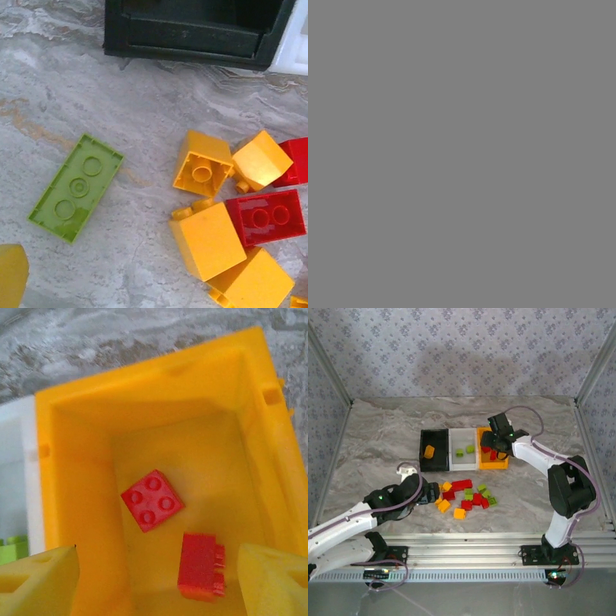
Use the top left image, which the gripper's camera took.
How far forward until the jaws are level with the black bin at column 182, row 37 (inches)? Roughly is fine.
6
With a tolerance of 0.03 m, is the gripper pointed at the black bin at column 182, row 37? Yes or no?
no
